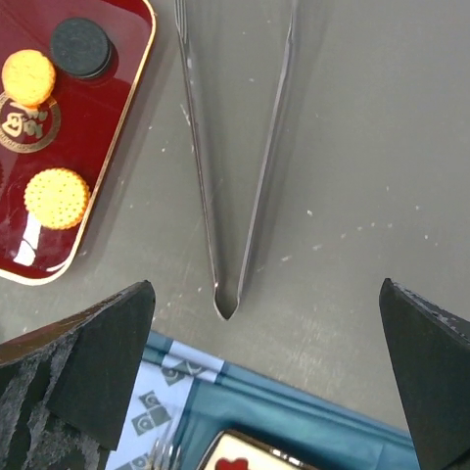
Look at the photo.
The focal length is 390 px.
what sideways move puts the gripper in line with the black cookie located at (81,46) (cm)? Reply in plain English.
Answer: Relative to the jaws, the side-to-side position of the black cookie located at (81,46) is 14.7 cm left.
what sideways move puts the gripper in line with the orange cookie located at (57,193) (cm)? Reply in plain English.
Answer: Relative to the jaws, the side-to-side position of the orange cookie located at (57,193) is 16.6 cm left.
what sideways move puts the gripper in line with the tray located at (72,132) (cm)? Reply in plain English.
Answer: Relative to the jaws, the side-to-side position of the tray located at (72,132) is 16.0 cm left.
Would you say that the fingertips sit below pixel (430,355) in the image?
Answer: No.
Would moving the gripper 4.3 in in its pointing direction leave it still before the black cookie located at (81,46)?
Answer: yes
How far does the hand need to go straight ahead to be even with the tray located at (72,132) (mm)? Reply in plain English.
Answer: In the gripper's forward direction, the gap from the tips to the tray located at (72,132) measures 184 mm.
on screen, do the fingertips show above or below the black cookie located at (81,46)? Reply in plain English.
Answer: In the picture, the fingertips are below the black cookie located at (81,46).
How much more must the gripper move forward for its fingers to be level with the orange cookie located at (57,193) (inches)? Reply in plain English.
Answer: Depth-wise, along the approach, the orange cookie located at (57,193) lies in front of the fingers by 5.4 in.
